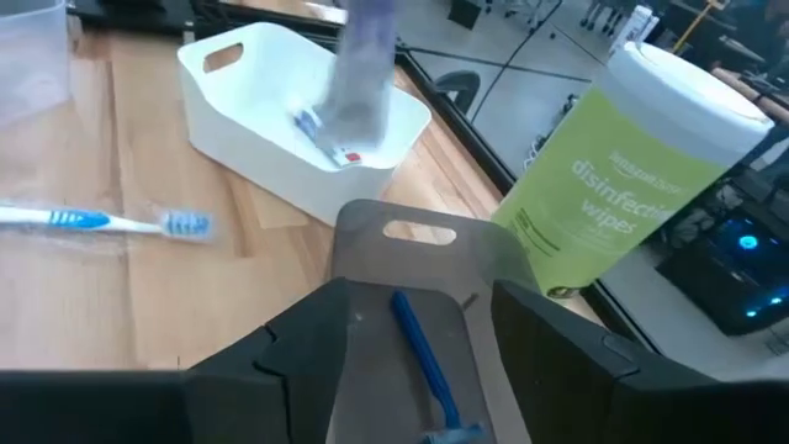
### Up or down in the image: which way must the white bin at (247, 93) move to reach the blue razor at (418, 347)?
down

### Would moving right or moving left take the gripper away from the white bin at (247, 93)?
right

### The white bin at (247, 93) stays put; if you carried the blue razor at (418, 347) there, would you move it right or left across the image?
left

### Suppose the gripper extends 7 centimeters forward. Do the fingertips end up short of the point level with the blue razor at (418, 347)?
Yes.

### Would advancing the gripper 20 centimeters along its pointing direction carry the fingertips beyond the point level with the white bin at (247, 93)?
No.

